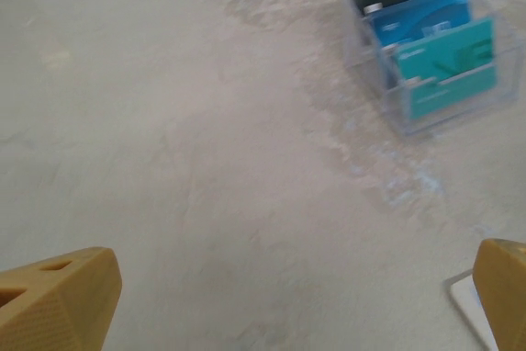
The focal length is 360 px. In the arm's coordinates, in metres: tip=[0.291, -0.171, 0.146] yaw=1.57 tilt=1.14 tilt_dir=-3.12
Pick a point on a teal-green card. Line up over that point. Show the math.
Teal-green card: at (447, 68)
Spot straight below the gripper: (300, 341)
Offset right in the picture: about 0.112 m
Offset up in the picture: about 0.173 m
Picture right, in the arm's axes = (cos(yaw), sin(yaw)) = (cos(1.57), sin(1.57)) = (0.001, 1.000)
Picture up, in the arm's axes = (-sin(yaw), cos(yaw)) = (-1.000, 0.001)
Move = offset right * picture right + offset up * picture up = 0.112 * (0.001, 1.000) + 0.173 * (-1.000, 0.001) = (-0.173, 0.112) m
Goal = tip + move = (0.291, -0.171) + (-0.173, 0.112) = (0.118, -0.059) m
Length of the move = sqrt((-0.173)^2 + 0.112^2) = 0.206 m
Lined up already (within 0.02 m)? 0.206 >= 0.02, so no
